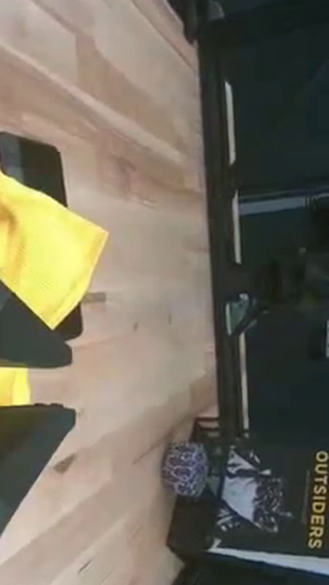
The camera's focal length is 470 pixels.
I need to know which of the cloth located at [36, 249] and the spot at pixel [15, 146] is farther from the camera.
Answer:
The spot at pixel [15, 146].
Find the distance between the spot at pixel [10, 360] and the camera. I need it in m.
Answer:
About 0.073 m.
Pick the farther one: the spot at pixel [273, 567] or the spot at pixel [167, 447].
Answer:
The spot at pixel [167, 447].
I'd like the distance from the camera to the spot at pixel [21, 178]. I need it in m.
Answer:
About 0.336 m.
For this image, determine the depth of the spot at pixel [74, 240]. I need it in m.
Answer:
About 0.291 m.
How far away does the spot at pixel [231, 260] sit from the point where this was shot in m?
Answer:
About 0.771 m.
